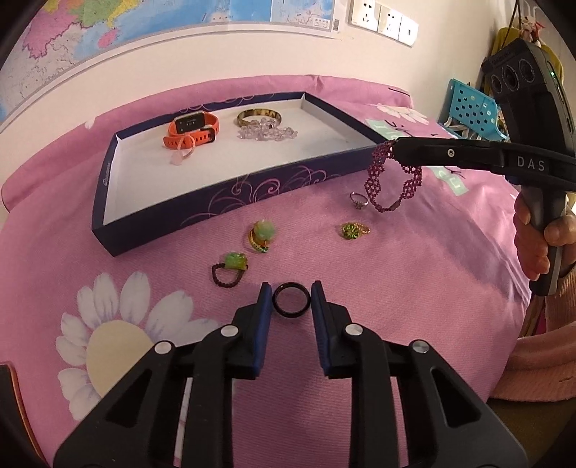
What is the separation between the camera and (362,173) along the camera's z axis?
225 millimetres

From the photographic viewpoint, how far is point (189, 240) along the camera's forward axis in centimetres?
14.9

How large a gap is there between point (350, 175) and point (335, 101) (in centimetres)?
24.1

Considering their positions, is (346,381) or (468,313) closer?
(346,381)

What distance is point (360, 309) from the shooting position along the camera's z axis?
130 millimetres

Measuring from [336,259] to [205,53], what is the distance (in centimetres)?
37.6

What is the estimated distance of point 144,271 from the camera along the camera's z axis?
0.420ft

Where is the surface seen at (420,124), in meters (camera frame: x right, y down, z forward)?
(0.287, -0.238, 0.384)

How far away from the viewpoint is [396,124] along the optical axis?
0.346 metres

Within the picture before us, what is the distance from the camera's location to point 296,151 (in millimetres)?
236

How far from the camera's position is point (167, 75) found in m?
0.252

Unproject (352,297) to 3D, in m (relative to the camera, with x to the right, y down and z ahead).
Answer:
(0.040, 0.042, 0.135)

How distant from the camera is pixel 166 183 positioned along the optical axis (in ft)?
0.604

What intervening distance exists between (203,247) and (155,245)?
39 mm

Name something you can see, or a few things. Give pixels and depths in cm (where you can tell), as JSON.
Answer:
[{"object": "clear crystal bead bracelet", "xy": [268, 133]}, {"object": "maroon beaded lace bracelet", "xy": [392, 176]}, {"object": "pink flowered bedspread", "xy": [414, 288], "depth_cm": 14.1}, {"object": "plain black ring", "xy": [291, 299]}, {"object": "tortoiseshell bangle", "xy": [259, 117]}, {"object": "orange smartwatch", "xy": [191, 131]}]

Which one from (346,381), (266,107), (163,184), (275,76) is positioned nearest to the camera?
(346,381)

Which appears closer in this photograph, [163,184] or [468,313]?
[468,313]

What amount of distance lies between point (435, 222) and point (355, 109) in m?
0.276
